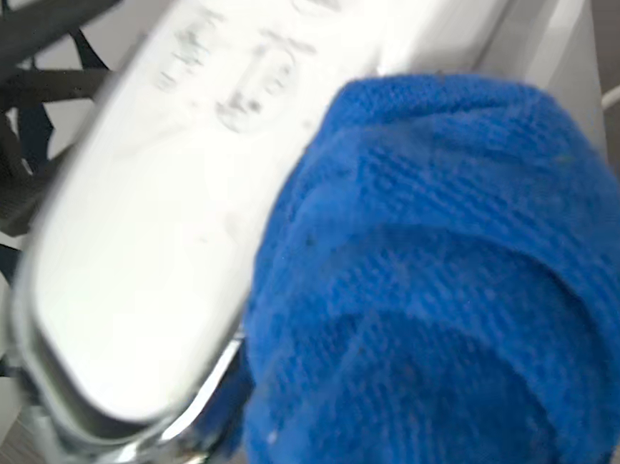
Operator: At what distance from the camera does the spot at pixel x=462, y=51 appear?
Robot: 10.7 centimetres
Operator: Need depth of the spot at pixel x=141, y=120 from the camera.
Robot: 14.4 centimetres
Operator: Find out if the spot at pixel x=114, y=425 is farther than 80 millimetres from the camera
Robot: yes
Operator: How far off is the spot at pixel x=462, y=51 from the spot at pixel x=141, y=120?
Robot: 9.0 centimetres
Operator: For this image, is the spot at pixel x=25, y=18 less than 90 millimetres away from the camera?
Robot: no
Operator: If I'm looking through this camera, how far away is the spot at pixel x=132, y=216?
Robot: 13.3 centimetres
